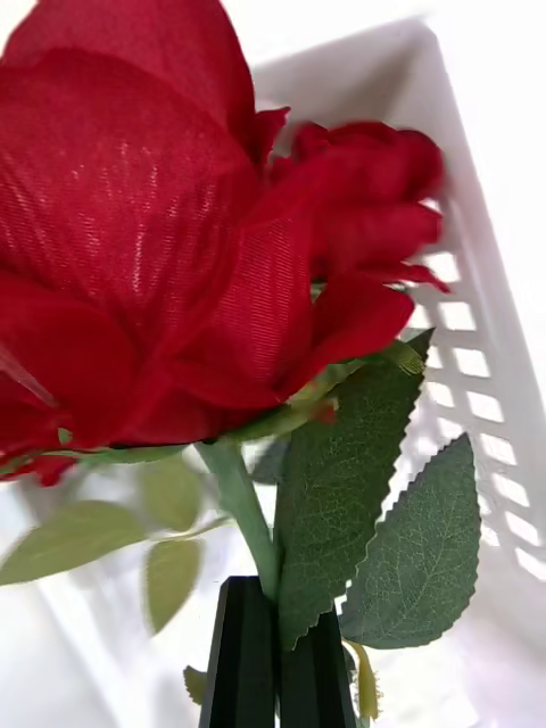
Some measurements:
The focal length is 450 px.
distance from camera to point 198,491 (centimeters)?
25.5 centimeters
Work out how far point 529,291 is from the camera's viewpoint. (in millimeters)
203 millimeters
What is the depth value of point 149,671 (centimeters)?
29.7 centimeters
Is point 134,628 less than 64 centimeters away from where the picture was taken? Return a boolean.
True
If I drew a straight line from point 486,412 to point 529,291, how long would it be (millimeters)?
67 millimeters
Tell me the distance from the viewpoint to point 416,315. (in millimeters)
259 millimeters
